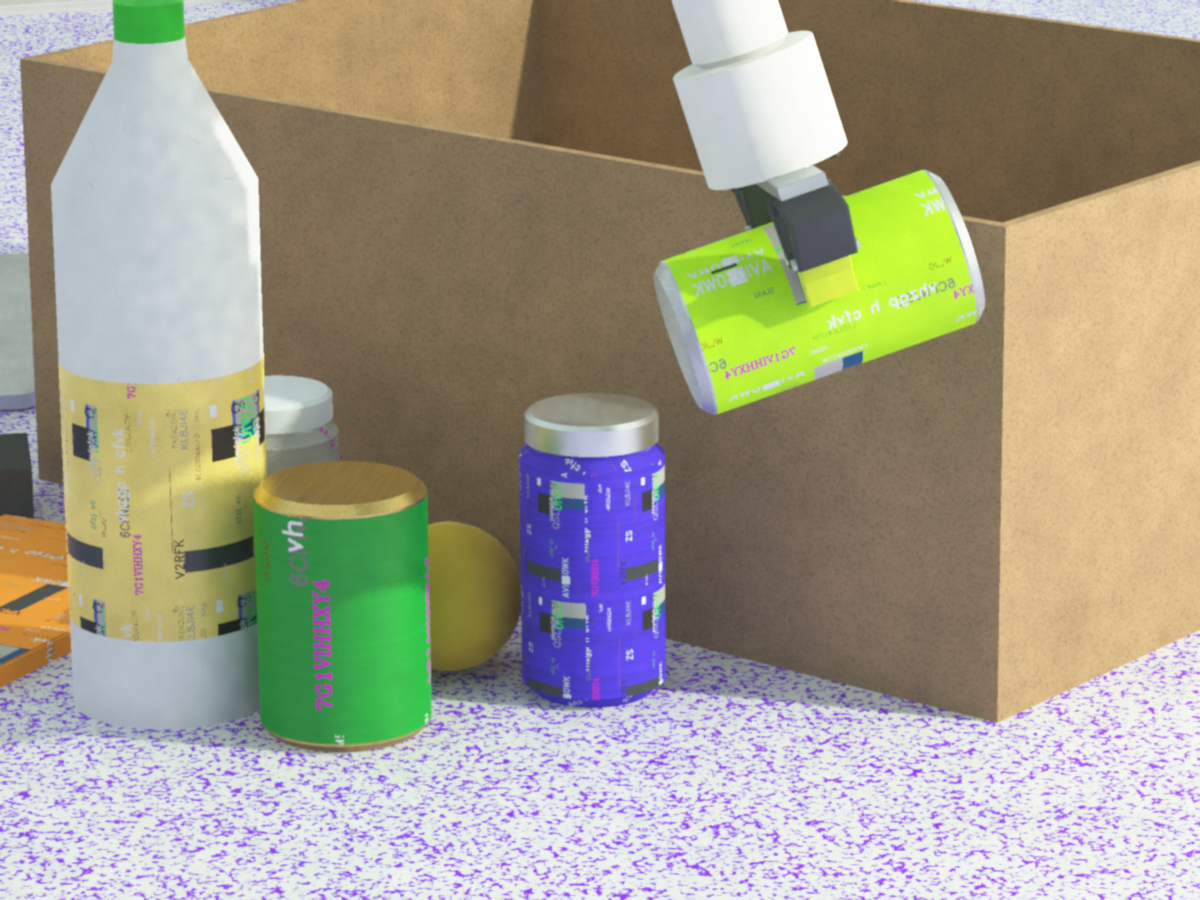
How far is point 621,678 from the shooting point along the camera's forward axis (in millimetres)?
1946

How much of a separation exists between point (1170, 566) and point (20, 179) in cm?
118.0

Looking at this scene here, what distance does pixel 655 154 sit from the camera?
8.215 ft

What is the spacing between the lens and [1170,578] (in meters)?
2.022

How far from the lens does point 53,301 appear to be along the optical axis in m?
2.263

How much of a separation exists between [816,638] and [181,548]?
0.947 feet

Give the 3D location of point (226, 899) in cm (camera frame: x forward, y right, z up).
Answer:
(174.2, -14.6, -17.5)

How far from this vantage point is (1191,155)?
227.4cm

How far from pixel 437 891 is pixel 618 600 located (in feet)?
0.748

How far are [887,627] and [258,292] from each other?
312 millimetres

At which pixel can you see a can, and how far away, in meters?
[788,342], 1.787 meters

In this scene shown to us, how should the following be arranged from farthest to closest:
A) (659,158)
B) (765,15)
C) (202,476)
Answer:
1. (659,158)
2. (202,476)
3. (765,15)

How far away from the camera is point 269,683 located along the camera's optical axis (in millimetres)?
1907

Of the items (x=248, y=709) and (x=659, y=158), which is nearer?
(x=248, y=709)

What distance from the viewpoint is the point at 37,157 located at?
2.247 metres

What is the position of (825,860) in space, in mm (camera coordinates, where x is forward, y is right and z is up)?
(1776, 90, -163)

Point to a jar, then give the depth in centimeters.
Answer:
(592, 550), 192.7 centimeters

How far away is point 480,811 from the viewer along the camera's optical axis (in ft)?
6.012

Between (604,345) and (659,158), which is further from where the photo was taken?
(659,158)
